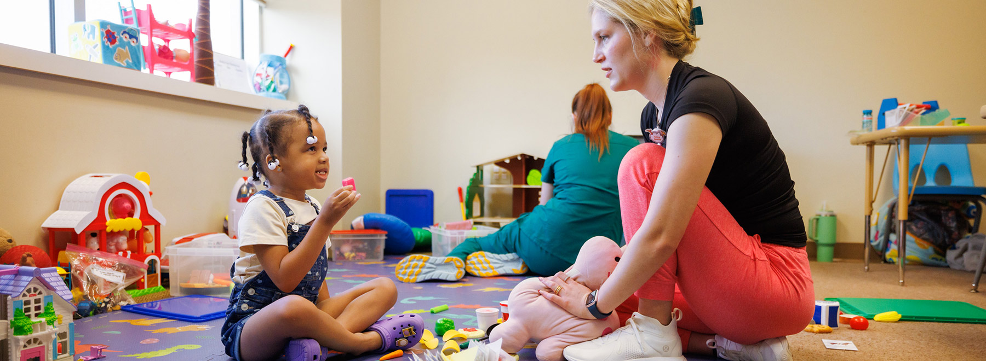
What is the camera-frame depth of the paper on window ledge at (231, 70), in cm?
320.9
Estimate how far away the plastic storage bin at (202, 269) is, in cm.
213.3
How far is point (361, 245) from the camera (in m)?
3.002
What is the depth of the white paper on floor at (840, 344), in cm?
137.4
